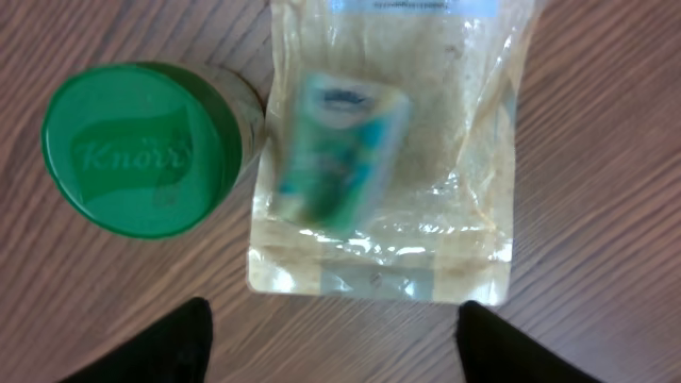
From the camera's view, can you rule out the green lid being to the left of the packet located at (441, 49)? no
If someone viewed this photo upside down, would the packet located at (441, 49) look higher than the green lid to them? no
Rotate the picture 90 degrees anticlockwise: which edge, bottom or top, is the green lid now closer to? bottom
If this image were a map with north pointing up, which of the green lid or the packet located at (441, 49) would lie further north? the packet
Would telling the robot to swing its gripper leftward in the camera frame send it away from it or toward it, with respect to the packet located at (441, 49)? away from it
